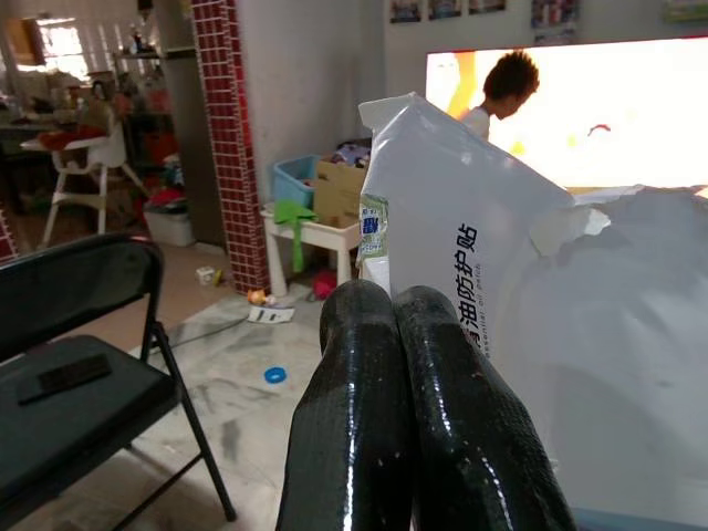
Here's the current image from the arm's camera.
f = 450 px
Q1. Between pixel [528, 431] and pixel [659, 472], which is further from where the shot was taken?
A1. Pixel [659, 472] is the farther one.

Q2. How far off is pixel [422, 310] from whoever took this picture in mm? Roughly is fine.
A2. It's about 82 mm away.

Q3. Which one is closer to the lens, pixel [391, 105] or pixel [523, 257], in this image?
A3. Pixel [391, 105] is in front.

